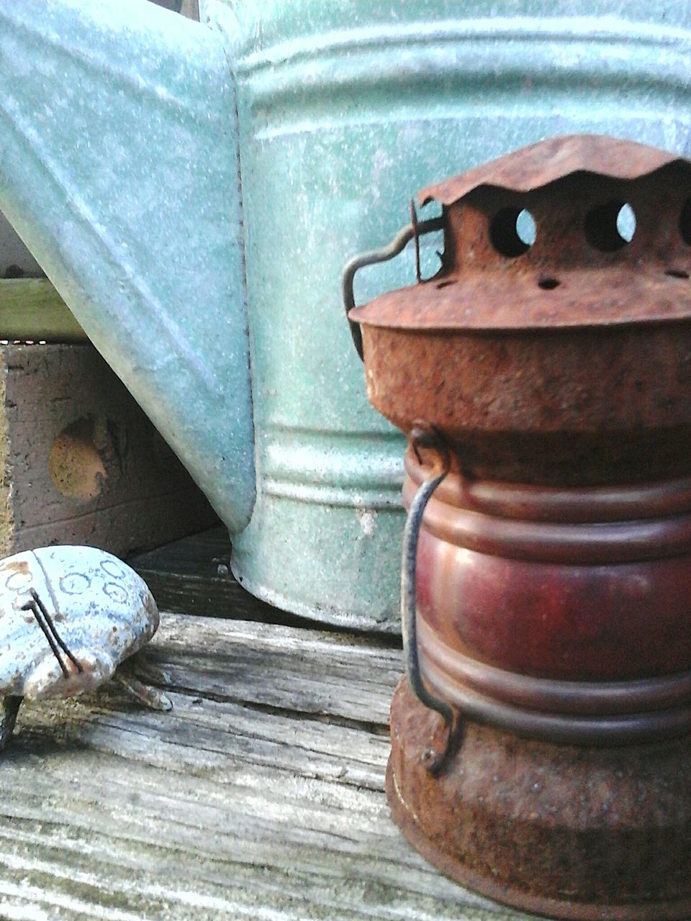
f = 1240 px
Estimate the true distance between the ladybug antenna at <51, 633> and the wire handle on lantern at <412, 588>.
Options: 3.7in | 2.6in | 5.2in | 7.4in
5.2in
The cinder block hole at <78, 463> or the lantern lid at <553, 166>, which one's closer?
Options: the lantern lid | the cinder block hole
the lantern lid
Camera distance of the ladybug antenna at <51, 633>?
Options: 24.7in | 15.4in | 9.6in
15.4in
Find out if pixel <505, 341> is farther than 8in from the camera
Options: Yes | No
Yes
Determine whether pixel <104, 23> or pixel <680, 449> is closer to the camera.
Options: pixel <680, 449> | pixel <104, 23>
pixel <680, 449>
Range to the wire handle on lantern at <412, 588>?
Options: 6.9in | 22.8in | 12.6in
12.6in
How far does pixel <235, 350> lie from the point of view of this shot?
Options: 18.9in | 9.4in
18.9in
